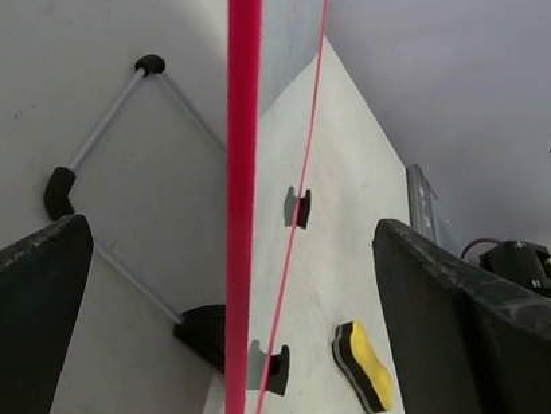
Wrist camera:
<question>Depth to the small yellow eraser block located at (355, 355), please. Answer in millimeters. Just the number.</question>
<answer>407</answer>
